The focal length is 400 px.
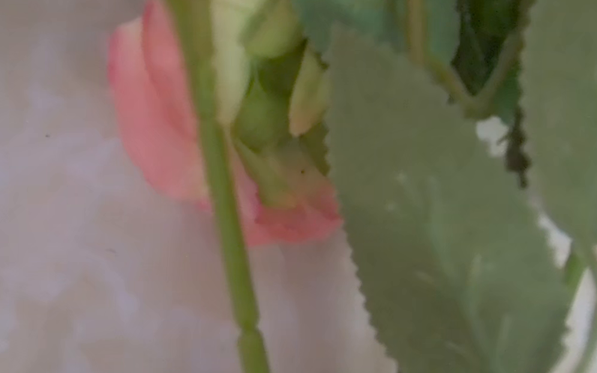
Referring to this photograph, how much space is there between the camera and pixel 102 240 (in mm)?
104

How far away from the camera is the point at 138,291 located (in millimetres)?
104

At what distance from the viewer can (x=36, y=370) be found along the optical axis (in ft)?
0.318

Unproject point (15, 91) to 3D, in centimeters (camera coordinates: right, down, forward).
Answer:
(-7.4, -2.3, 10.5)

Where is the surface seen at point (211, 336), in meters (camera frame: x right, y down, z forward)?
(-0.024, 0.039, 0.106)

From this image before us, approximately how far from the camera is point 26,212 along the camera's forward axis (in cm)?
10.2

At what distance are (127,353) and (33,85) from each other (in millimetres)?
70

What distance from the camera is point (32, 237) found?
10.1 cm

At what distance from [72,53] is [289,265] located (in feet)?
0.258

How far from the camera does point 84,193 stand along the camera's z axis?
105 mm

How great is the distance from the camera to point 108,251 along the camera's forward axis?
104 millimetres

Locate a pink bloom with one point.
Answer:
[150,128]

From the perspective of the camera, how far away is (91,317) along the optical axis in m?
0.101
